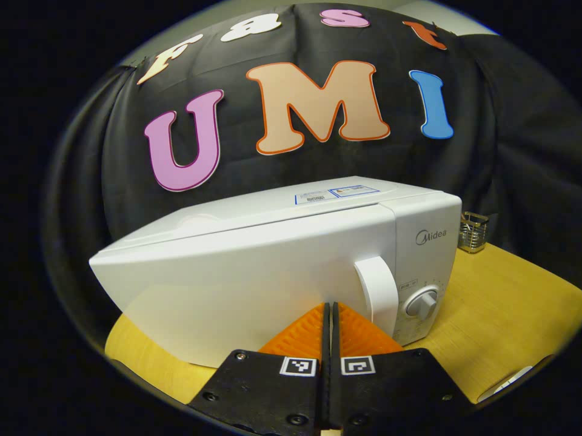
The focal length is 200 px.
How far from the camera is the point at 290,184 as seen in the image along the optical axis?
1.549 feet

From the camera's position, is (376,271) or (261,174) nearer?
(376,271)

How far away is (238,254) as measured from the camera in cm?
12.1

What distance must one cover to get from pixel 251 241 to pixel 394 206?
0.102 metres

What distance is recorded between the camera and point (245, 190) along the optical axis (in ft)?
1.574

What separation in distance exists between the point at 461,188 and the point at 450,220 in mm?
562

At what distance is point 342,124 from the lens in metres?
0.418

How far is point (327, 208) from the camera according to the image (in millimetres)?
145

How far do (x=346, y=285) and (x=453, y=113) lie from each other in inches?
27.44

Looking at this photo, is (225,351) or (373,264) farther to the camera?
(225,351)

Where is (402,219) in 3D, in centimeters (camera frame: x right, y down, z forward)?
(7.5, 0.1, 11.6)

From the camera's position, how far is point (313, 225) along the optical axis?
12.0cm

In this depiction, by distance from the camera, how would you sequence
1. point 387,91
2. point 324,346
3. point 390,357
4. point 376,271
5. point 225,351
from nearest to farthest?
point 390,357 < point 324,346 < point 376,271 < point 225,351 < point 387,91

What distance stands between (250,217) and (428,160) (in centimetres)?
54.5

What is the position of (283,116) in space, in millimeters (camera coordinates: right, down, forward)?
(-31, -279, 413)

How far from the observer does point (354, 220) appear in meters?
0.118

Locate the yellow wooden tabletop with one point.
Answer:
[504, 303]

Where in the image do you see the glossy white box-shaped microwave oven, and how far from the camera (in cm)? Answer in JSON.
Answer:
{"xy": [280, 266], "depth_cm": 12.3}

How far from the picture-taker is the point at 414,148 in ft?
1.405
